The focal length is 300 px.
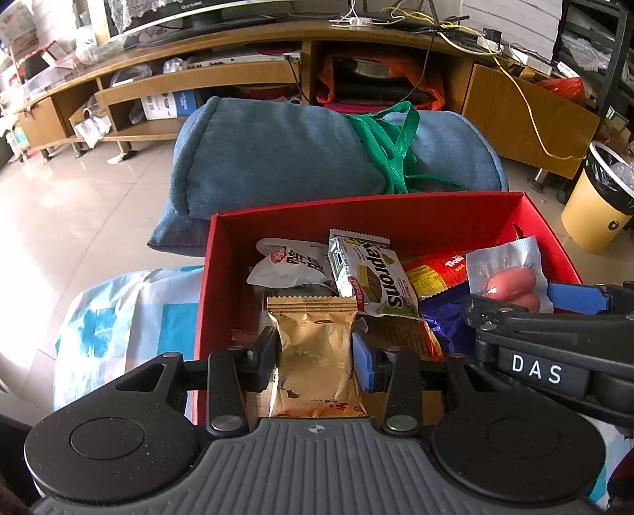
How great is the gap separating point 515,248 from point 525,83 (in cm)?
64.8

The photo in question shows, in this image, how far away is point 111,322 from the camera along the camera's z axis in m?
0.234

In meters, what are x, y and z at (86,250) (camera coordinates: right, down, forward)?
(-0.649, -0.048, 0.647)

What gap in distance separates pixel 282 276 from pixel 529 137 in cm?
77.8

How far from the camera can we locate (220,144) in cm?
22.6

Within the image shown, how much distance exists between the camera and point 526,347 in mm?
74

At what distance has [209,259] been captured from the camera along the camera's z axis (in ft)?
0.622

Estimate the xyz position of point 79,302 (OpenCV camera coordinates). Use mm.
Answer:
(-264, 39, 248)

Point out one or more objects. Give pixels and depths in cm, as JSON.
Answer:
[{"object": "purple foil wrapper", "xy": [447, 321], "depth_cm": 17.0}, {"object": "gold foil snack packet", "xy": [312, 349], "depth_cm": 14.5}, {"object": "orange-red snack bag", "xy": [431, 269], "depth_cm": 23.4}, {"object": "open red cardboard box", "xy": [356, 209], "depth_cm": 22.4}]

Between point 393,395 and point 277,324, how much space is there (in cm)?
8.8

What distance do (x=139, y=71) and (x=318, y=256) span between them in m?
0.889

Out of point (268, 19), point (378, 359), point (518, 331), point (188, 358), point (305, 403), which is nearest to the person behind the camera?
point (518, 331)

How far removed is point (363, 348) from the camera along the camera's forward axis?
11.8cm

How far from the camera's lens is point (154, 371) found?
3.25 inches

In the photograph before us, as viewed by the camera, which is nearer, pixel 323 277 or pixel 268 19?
pixel 323 277

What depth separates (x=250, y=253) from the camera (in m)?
0.245

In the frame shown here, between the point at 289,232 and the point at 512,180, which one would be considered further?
the point at 512,180

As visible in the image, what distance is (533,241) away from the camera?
0.160 m
